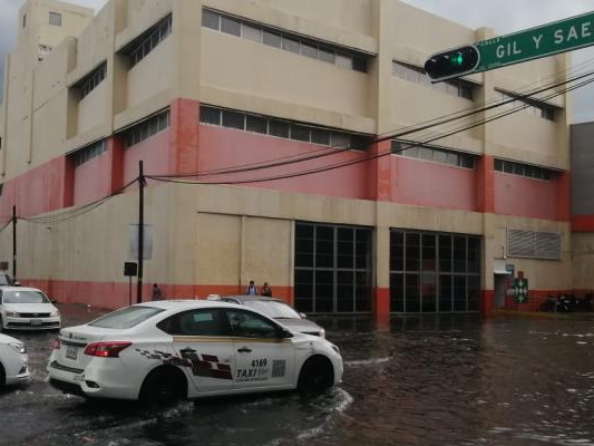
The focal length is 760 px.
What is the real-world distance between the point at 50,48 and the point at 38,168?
463 inches

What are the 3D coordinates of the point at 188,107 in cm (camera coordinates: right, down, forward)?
(-444, -474, 3085)

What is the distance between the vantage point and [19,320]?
20921 mm

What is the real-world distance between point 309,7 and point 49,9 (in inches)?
1179

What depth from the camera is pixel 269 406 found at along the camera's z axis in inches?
395

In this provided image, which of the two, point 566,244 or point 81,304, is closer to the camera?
point 81,304

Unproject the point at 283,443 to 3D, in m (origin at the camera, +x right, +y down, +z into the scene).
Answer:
(-0.14, 2.32, 7.98)

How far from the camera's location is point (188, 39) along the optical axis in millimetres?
30945

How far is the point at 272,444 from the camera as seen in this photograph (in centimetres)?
791

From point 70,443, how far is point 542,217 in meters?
42.9

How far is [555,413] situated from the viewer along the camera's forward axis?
10.5m

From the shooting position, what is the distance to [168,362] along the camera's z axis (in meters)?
9.43

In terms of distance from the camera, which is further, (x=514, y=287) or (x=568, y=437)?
(x=514, y=287)

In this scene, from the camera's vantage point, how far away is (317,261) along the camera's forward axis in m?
34.9

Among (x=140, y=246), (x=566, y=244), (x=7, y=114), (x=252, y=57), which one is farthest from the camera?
(x=7, y=114)

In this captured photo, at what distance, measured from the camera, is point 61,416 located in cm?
908

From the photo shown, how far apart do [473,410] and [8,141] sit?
53999mm

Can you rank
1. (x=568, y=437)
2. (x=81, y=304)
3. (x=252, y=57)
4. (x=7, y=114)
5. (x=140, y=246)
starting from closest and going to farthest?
(x=568, y=437) → (x=140, y=246) → (x=252, y=57) → (x=81, y=304) → (x=7, y=114)

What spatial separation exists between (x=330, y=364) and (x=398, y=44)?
29.5 meters

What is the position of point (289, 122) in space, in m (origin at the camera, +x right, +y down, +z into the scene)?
(-0.36, -4.58, 34.41)

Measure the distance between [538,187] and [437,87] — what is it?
1090cm

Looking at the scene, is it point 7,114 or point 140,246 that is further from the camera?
point 7,114

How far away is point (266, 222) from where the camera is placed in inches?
1293
